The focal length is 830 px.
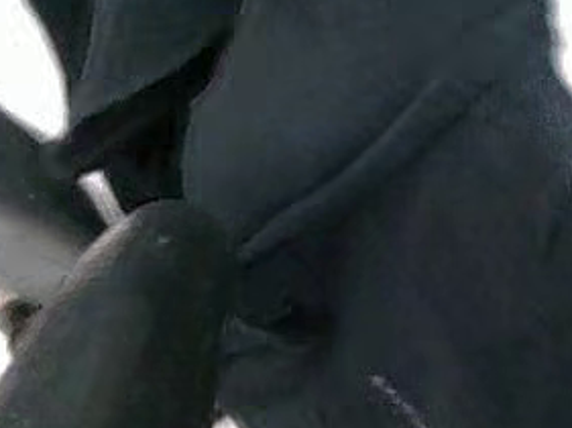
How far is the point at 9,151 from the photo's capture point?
406 mm

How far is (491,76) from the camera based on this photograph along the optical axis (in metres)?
0.12

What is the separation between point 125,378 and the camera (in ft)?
0.22

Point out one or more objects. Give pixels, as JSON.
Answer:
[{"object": "cloth", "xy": [522, 349]}]

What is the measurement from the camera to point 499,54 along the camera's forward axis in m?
0.11

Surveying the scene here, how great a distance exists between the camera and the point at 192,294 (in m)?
0.08

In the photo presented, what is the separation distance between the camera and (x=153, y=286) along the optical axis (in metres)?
0.08

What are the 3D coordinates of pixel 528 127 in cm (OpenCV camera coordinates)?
(3.4, -1.2, 11.4)

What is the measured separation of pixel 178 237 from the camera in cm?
8.6

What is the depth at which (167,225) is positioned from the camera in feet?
0.29

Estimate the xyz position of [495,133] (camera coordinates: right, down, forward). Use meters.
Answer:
(0.030, -0.012, 0.117)
